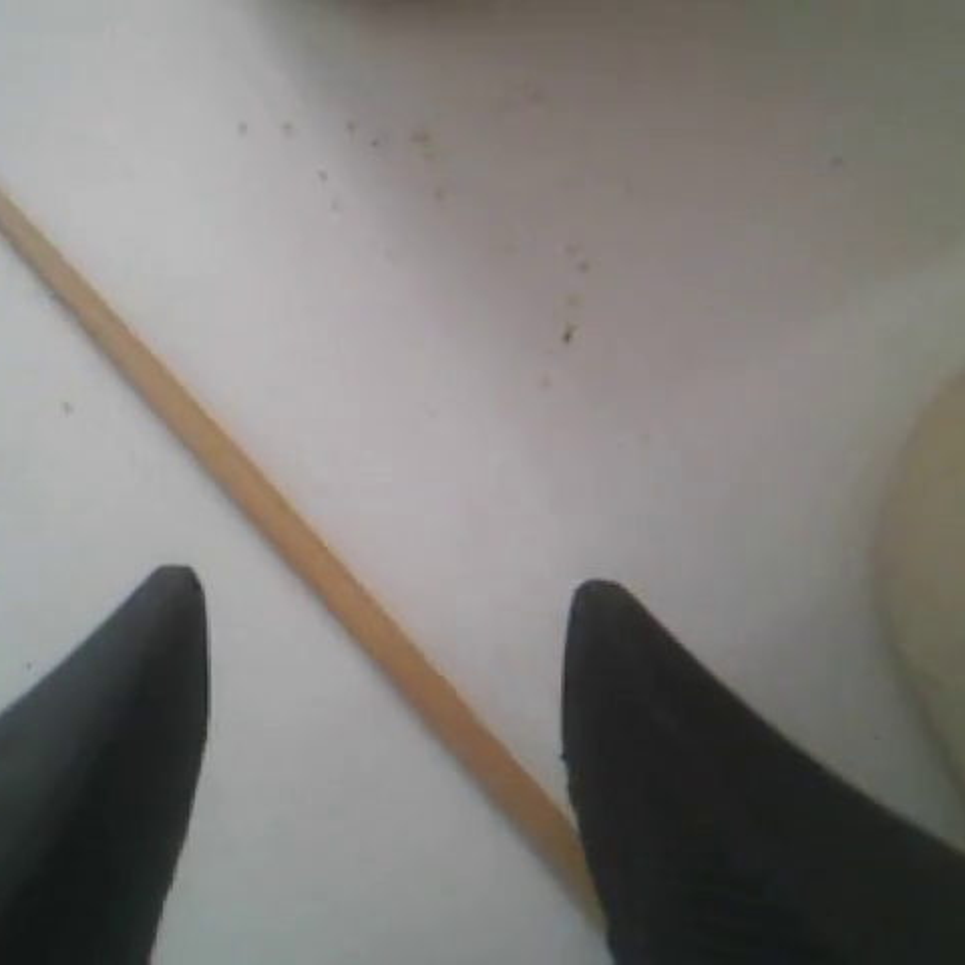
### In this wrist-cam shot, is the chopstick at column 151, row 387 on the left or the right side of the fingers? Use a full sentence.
Relative to the gripper, the chopstick at column 151, row 387 is on the left.

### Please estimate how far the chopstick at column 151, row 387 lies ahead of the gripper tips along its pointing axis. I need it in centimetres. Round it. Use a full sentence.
In the pointing direction, the distance still to close between the jaws and the chopstick at column 151, row 387 is 9cm.

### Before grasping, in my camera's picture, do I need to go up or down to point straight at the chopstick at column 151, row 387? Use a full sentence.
As shown by the wrist cam, the gripper reaches the chopstick at column 151, row 387 in aim by moving up.

